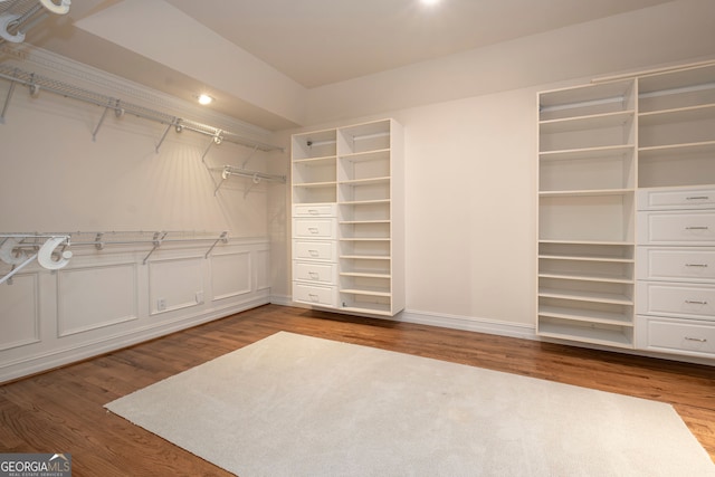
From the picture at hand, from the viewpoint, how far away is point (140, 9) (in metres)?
2.44

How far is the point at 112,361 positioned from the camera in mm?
2686

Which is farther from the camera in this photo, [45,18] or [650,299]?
[650,299]

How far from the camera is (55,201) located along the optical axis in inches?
101

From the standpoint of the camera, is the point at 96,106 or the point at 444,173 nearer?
the point at 96,106

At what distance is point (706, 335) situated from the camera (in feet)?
7.72

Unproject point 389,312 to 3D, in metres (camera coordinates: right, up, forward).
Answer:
(0.35, -0.80, 3.56)

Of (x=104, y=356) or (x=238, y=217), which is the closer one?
(x=104, y=356)

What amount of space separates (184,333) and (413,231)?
2.70m

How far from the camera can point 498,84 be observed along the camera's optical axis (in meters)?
3.26

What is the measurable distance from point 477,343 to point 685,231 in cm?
178

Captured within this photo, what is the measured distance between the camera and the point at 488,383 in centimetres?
225

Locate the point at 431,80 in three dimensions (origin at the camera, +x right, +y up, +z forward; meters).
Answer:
(0.79, 1.67, 3.47)

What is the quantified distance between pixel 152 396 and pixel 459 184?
10.6ft

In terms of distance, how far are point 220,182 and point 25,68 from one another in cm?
184

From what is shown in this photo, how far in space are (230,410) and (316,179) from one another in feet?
9.95

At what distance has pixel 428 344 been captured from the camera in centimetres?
307

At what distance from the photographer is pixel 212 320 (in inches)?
151

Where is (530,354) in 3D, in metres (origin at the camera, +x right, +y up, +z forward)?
(1.48, -1.00, 2.80)

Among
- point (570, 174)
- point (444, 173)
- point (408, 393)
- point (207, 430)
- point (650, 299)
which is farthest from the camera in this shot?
point (444, 173)

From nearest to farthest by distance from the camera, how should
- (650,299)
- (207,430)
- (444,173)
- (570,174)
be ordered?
1. (207,430)
2. (650,299)
3. (570,174)
4. (444,173)

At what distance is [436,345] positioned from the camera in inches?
120

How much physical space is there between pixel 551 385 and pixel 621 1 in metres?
2.91
